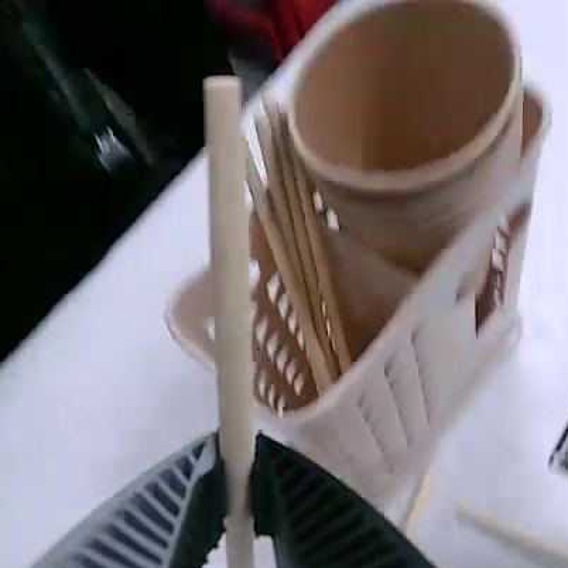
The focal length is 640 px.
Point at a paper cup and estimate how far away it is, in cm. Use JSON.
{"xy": [407, 102], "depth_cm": 24.5}
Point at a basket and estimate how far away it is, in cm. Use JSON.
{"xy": [427, 335], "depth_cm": 26.2}
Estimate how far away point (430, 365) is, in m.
0.289
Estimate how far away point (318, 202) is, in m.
0.251
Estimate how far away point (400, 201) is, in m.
0.207
